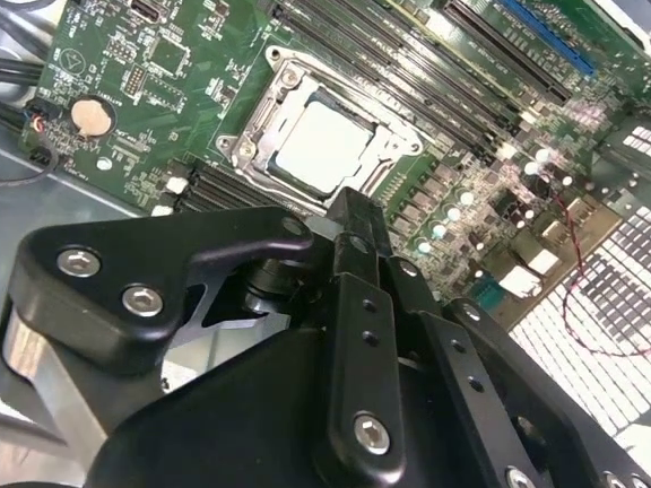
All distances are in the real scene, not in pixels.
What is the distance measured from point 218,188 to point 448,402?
8.50 inches

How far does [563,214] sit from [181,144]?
0.770ft

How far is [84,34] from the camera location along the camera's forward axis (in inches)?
8.73

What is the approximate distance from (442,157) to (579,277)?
0.108 metres

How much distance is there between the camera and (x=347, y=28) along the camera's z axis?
0.742ft

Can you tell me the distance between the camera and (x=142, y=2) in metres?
0.204

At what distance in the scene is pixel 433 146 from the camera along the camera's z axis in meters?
0.265

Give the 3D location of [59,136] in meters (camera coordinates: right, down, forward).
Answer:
(-0.149, -0.060, 0.247)

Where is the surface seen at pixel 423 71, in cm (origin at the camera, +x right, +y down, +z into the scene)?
(5.3, -9.3, 24.0)

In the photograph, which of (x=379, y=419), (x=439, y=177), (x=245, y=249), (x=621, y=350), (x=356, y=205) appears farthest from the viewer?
(x=439, y=177)

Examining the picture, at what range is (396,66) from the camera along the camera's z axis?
237mm

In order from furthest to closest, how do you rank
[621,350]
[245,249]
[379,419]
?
[621,350]
[245,249]
[379,419]

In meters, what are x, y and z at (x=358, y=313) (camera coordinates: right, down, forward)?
(0.007, 0.014, 0.088)

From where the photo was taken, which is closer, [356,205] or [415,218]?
[356,205]

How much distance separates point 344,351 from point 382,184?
208mm

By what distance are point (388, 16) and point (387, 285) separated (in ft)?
0.545

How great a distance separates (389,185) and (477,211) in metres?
0.063

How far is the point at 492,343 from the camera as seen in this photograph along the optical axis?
10.7cm

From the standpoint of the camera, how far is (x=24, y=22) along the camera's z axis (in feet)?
0.754

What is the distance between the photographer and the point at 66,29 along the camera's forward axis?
220 millimetres

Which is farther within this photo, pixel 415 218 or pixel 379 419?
pixel 415 218

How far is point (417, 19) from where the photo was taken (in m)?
0.227

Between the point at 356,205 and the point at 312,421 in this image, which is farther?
the point at 356,205
